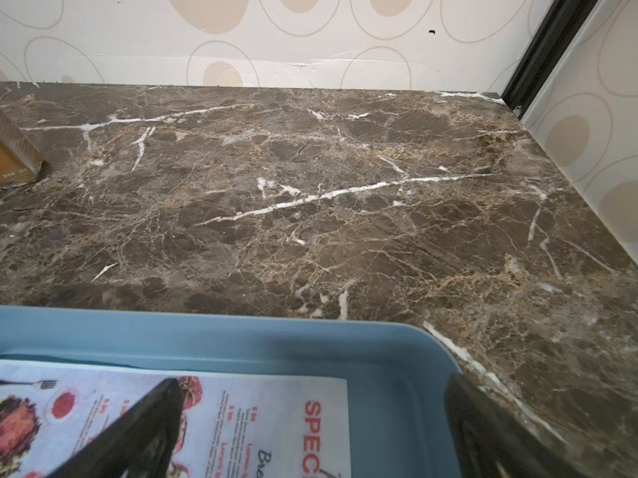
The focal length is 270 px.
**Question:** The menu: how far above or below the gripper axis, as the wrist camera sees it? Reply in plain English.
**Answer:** To bring the jaws onto the menu vertically in the wrist view, the gripper should travel 5 cm down.

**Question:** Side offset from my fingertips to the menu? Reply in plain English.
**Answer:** The sideways correction needed to align the end effector with the menu is 15 cm left.

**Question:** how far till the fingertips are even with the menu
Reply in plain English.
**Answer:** The menu lies ahead of the gripper tips, along the gripper axis, by 2 cm.

